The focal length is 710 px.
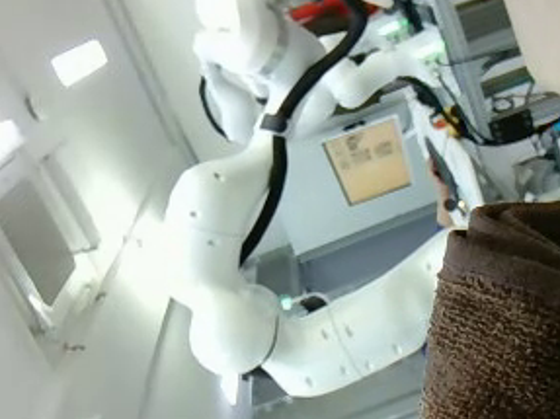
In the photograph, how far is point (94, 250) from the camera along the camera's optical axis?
3.535m

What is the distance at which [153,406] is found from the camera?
3527 millimetres

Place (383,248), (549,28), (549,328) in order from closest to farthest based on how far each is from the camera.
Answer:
(549,328) → (549,28) → (383,248)

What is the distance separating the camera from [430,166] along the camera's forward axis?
10.808 ft

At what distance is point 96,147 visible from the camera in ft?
13.680

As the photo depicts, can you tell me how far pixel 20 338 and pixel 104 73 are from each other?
2.610 m

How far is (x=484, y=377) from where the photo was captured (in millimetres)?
116

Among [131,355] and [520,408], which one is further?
[131,355]

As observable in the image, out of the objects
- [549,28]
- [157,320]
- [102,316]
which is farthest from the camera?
[157,320]

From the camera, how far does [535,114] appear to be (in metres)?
2.323

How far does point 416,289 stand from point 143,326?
3.128 metres

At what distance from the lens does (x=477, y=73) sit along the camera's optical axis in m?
2.212

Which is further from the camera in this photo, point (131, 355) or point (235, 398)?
point (235, 398)

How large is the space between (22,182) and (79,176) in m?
0.659

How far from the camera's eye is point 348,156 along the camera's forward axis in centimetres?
327.5

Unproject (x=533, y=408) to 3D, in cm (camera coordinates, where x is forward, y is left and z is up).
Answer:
(11.3, -4.3, -3.3)

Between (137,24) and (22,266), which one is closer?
(22,266)

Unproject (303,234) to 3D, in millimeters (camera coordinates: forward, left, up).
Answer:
(5644, -184, -198)

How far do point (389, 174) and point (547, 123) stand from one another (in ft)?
3.751

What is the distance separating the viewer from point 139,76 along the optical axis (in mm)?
5585

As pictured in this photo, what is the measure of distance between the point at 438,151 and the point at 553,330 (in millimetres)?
2752

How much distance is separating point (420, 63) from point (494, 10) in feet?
1.774

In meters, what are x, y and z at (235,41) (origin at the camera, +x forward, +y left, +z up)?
(0.890, 0.058, 0.214)
